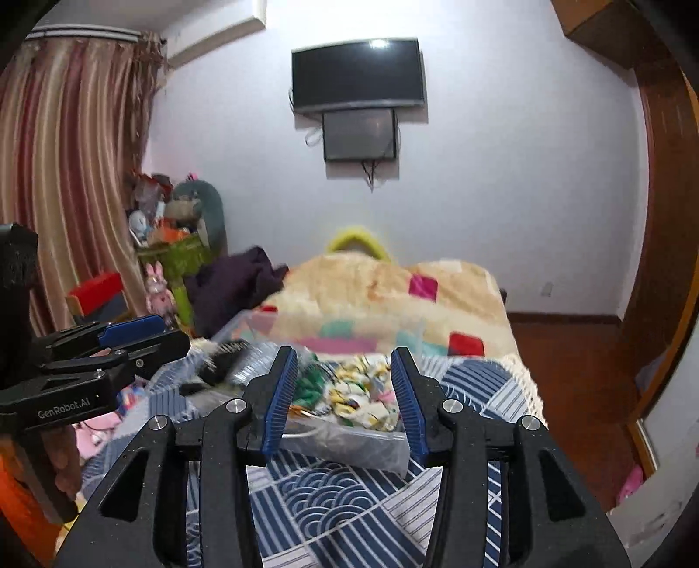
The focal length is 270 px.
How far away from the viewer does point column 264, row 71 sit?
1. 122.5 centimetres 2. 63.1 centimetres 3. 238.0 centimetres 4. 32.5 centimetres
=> 1. 122.5 centimetres
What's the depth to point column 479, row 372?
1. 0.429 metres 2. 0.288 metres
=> 2. 0.288 metres
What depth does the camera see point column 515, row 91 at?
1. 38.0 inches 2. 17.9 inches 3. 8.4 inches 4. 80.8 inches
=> 1. 38.0 inches
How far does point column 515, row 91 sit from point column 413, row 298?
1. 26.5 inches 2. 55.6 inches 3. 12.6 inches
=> 2. 55.6 inches
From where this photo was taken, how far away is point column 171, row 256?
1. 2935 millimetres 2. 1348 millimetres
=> 2. 1348 millimetres
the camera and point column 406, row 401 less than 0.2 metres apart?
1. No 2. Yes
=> 2. Yes
